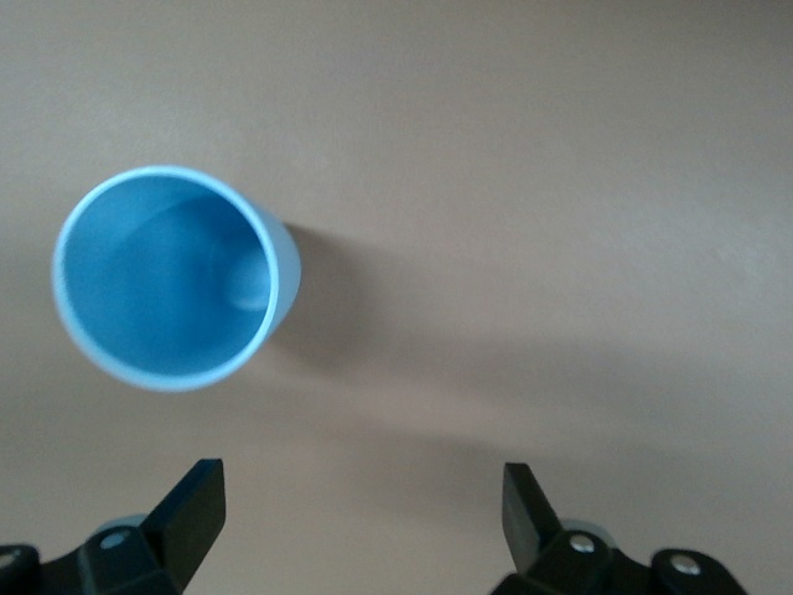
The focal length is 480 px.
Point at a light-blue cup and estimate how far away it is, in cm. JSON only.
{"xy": [177, 275], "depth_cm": 23.8}
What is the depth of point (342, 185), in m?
0.265
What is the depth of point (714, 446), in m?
0.283
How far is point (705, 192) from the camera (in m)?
0.267
